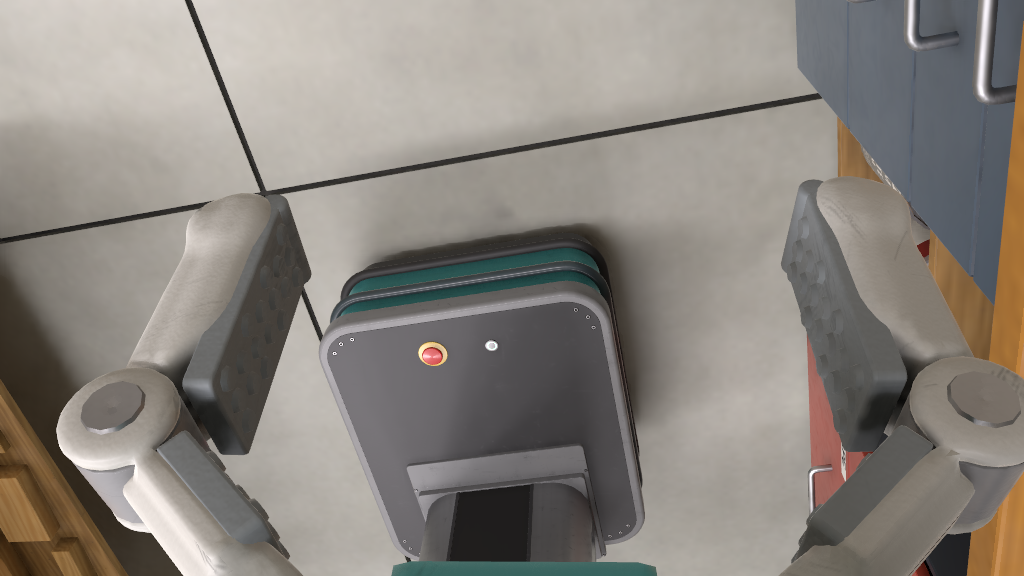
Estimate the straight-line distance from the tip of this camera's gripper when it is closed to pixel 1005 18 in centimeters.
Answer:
60.3

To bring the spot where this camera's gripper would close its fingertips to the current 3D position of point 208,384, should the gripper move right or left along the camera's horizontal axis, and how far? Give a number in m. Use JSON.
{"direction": "left", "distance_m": 0.038}

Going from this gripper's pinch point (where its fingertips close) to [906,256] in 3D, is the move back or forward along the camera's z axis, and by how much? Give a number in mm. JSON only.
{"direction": "back", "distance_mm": 20}

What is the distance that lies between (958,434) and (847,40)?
3.281 feet

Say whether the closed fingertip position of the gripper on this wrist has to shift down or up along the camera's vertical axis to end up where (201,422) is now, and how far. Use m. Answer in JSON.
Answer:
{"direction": "down", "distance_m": 0.026}

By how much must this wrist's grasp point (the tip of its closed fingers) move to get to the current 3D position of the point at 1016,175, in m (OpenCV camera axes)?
(0.304, -0.060, 0.387)

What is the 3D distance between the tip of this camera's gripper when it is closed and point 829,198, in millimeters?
39

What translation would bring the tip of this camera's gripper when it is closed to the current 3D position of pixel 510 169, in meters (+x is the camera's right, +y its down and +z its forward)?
(-0.007, -0.200, 1.340)

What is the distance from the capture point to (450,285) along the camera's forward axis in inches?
54.09

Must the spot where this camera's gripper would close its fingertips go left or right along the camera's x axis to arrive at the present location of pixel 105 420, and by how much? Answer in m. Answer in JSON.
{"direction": "left", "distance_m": 0.047}

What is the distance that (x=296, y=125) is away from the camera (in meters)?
1.439

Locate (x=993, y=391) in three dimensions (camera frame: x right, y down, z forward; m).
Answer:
(0.049, 0.010, 0.084)

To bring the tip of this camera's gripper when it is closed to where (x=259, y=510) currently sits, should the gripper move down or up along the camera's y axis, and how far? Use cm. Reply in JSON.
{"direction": "down", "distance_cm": 3.2}

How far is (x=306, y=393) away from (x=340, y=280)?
299 mm

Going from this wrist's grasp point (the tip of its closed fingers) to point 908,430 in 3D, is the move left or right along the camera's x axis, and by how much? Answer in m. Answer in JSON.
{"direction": "right", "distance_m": 0.036}

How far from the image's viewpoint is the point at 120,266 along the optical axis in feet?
5.279

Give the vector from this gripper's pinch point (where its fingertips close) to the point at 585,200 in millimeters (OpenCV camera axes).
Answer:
(128, -147, 1363)

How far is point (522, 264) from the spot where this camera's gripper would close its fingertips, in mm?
1281

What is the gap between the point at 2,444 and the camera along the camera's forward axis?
4.992ft

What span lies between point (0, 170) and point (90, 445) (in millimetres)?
1699
